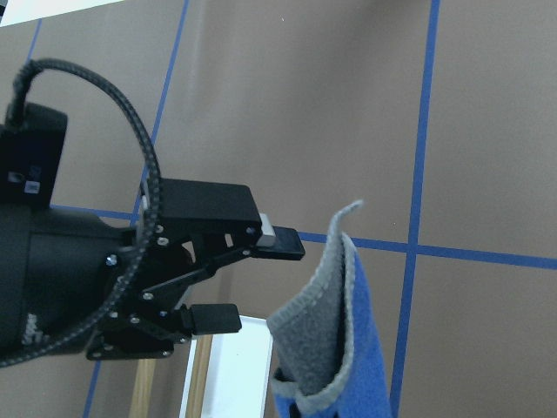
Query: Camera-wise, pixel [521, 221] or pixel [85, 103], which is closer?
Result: Pixel [521, 221].
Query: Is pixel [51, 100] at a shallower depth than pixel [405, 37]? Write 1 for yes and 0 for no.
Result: 0
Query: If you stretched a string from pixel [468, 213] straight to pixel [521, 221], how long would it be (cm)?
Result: About 4.9 centimetres.
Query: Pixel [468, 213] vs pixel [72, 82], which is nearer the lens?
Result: Pixel [468, 213].
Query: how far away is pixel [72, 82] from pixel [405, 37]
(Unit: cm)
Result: About 63.7 centimetres.
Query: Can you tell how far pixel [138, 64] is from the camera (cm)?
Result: About 72.2 centimetres.
